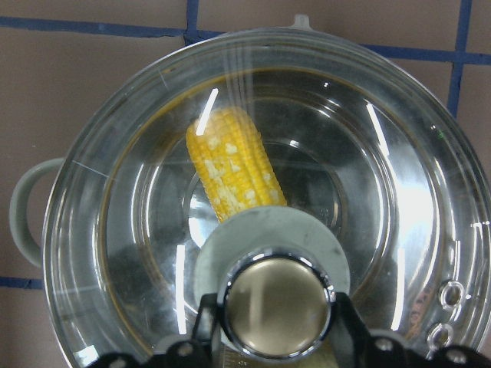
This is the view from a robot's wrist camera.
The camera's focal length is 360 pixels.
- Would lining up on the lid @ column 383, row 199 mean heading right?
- Yep
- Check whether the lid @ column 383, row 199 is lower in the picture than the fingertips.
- Nope
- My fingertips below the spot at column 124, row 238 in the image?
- Yep
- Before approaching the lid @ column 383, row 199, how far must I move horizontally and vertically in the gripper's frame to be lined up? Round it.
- Right by 8 centimetres; up by 4 centimetres
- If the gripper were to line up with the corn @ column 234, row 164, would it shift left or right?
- Left
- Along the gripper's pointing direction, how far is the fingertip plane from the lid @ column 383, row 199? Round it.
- Around 10 centimetres
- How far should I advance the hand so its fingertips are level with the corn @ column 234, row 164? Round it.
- Around 7 centimetres
